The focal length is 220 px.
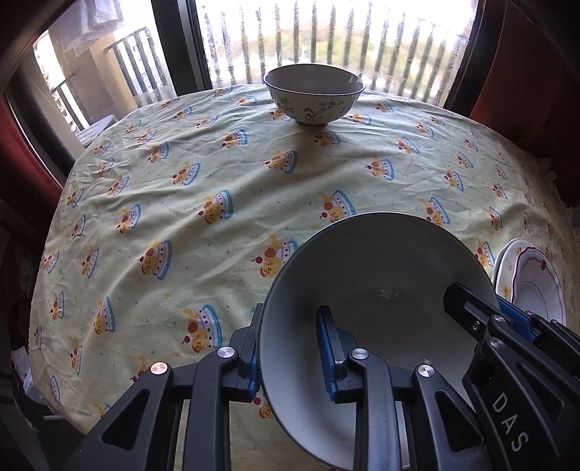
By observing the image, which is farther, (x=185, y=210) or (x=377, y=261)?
(x=185, y=210)

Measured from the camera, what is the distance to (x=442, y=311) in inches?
4.36

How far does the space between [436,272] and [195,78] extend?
0.641 meters

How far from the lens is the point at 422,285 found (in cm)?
11.4

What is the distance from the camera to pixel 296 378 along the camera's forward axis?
8.6 centimetres

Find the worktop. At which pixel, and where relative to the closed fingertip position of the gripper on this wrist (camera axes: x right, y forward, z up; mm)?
[203, 217], offset (-83, 66, 68)

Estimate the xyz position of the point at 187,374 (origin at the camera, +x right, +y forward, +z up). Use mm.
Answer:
(-38, 66, -44)

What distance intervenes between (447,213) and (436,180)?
0.053m

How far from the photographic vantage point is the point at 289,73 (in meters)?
0.242

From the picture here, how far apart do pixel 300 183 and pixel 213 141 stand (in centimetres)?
14.2

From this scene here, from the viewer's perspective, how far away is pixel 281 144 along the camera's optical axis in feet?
0.822

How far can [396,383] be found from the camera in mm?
62

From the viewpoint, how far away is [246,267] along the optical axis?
0.185 metres

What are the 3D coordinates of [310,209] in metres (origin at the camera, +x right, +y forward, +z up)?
(0.018, 0.209, 0.042)

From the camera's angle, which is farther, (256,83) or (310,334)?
(256,83)

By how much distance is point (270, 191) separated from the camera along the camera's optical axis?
0.709 ft

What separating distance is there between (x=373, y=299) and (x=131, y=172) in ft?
1.110

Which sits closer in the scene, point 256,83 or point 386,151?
point 386,151
